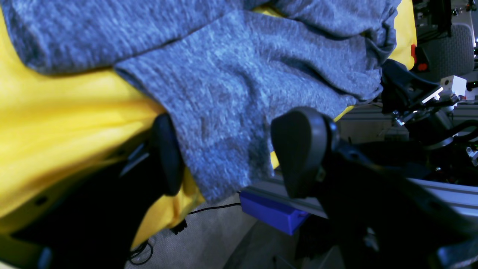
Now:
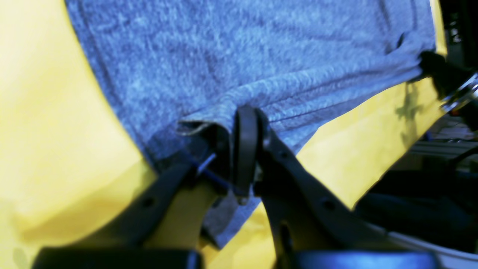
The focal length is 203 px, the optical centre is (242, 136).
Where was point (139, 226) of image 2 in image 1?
on the gripper
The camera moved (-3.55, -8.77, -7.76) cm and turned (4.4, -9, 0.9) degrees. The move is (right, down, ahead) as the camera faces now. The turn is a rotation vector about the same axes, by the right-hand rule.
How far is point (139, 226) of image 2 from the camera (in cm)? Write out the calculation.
Same point in image 1: it moves with the camera, so can't triangulate
Depth by eye ≈ 5.4 cm
